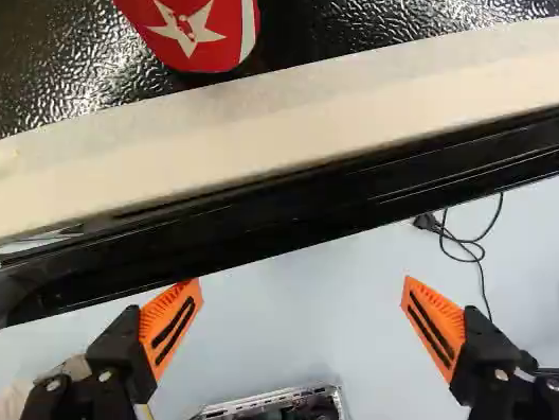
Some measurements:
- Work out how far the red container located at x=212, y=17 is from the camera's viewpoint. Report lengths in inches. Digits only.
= 4.3
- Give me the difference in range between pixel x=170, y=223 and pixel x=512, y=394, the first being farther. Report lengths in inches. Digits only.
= 2.8
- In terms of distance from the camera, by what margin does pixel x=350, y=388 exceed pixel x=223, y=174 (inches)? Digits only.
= 30.2
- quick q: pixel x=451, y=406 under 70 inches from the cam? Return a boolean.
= true
